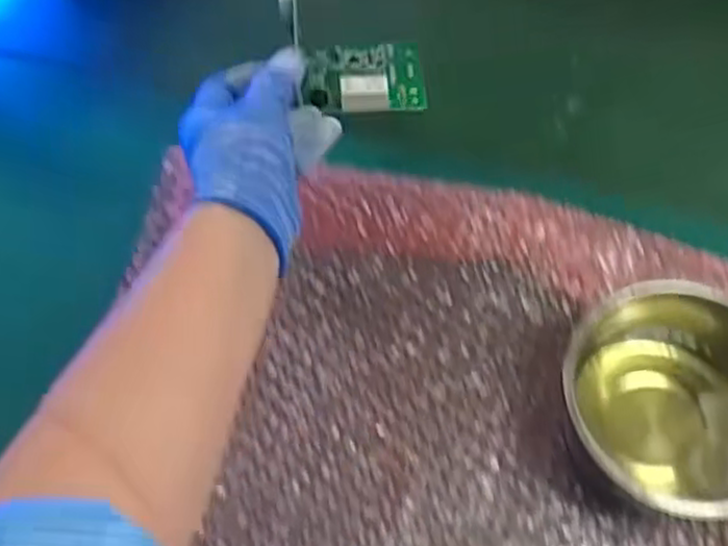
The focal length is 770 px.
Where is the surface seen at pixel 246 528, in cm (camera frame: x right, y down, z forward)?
(-6.6, 14.4, 44.0)

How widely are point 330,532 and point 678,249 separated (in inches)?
10.71

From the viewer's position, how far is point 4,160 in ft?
2.152

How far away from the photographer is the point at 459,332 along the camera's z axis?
0.486 m

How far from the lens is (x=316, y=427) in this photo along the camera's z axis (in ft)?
1.516

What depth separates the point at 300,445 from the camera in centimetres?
45.8

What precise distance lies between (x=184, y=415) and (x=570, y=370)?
0.200m

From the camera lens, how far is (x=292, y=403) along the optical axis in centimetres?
47.1

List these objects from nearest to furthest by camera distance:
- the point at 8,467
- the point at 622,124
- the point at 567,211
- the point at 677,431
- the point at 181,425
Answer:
the point at 8,467
the point at 181,425
the point at 677,431
the point at 567,211
the point at 622,124

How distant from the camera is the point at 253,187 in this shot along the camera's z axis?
38.5 centimetres

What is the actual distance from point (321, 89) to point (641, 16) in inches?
9.56

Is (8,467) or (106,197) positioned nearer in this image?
(8,467)

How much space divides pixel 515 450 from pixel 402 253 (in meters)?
0.144

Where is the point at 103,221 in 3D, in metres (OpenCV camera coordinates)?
(-0.232, -0.046, 0.704)

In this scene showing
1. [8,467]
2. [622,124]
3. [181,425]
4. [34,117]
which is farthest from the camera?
[34,117]

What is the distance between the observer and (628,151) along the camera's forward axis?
1.776 ft

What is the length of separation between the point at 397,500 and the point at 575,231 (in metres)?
0.201

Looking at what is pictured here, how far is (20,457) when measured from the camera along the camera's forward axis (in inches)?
10.76

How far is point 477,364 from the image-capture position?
1.559ft

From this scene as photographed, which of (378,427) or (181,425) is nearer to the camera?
(181,425)

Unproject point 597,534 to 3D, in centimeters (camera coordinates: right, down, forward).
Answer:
(13.0, 14.6, 42.5)

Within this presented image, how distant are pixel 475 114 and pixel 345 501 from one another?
300 millimetres

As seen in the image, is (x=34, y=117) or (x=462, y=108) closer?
(x=462, y=108)
